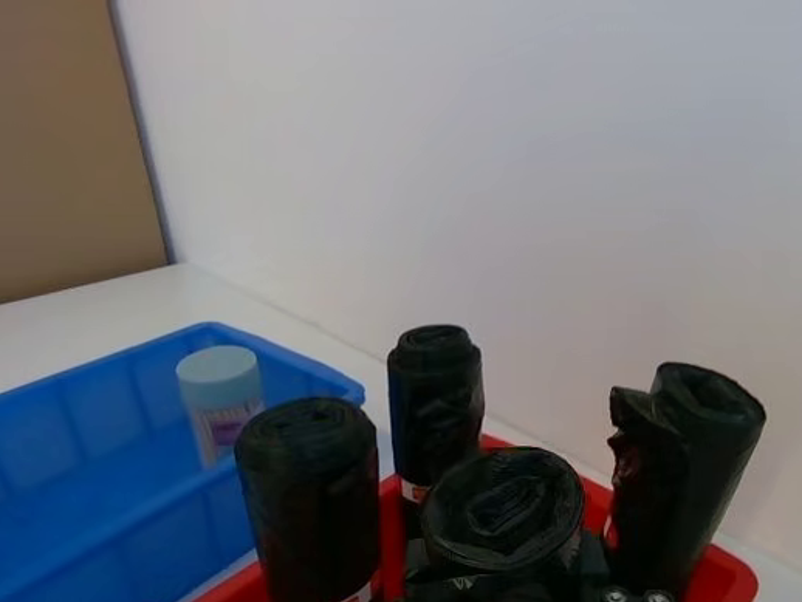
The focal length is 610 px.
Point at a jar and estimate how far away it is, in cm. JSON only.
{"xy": [219, 395], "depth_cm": 37.8}
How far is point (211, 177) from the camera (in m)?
0.660
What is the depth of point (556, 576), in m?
0.141
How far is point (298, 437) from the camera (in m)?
0.192
